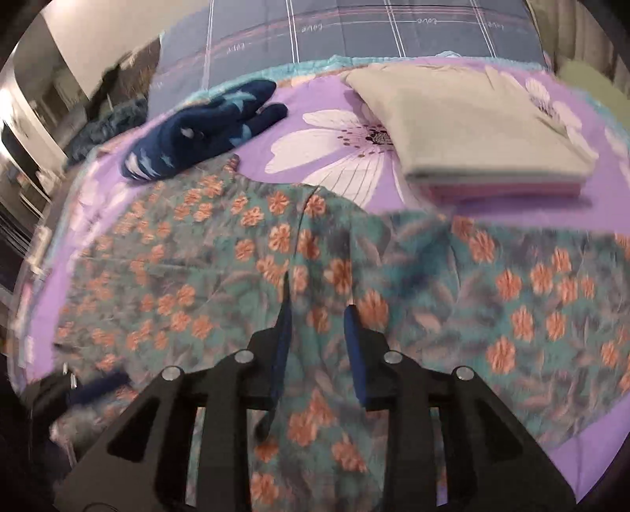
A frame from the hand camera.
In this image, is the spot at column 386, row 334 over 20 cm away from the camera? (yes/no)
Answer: no
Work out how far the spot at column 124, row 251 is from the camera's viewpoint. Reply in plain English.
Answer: That's 21.1 cm.
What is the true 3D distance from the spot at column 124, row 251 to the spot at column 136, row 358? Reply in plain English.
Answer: 13.2 cm
